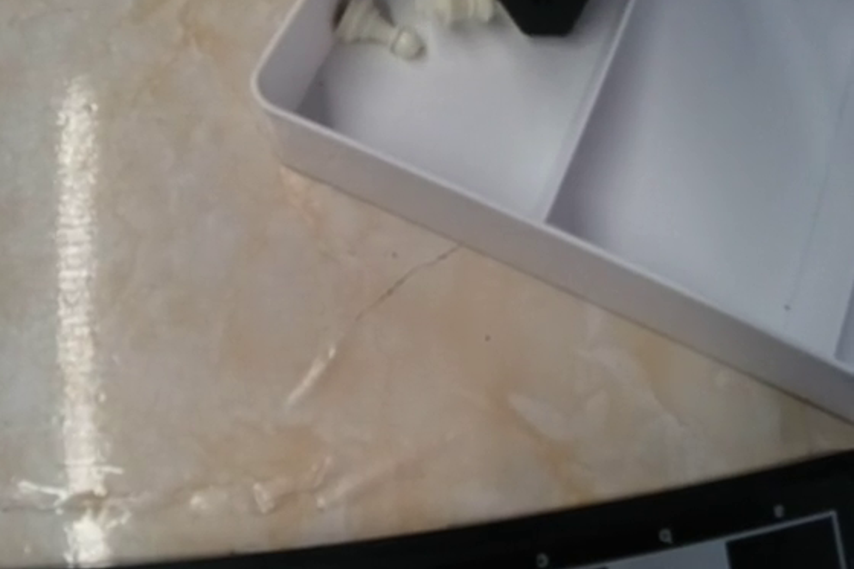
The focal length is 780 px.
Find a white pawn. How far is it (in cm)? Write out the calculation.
Pixel: (360, 25)
Endpoints: (343, 15), (419, 37)
Size in pixels = sqrt((419 - 343)^2 + (37 - 15)^2) = 79 px
Physical size ≈ 2.4 cm
Depth = focal length * physical size / size in pixels = 780 * 2.4 / 79 = 23.7 cm
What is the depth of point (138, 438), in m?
0.204
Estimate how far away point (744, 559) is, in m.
0.176
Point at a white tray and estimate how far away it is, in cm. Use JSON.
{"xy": [656, 160], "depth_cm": 22.1}
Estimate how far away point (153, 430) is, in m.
0.205
